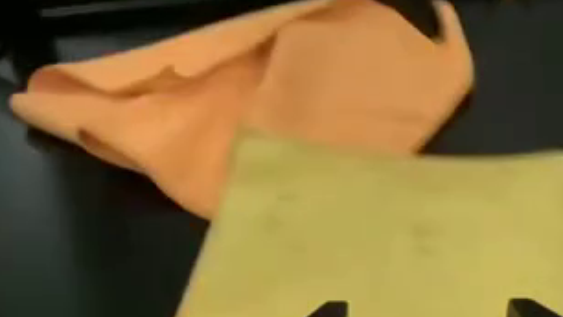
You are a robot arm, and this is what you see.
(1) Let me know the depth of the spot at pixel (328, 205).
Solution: 31.2 cm
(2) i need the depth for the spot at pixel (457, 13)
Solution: 50.3 cm
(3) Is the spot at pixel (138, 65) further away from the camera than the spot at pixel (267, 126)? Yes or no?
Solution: Yes
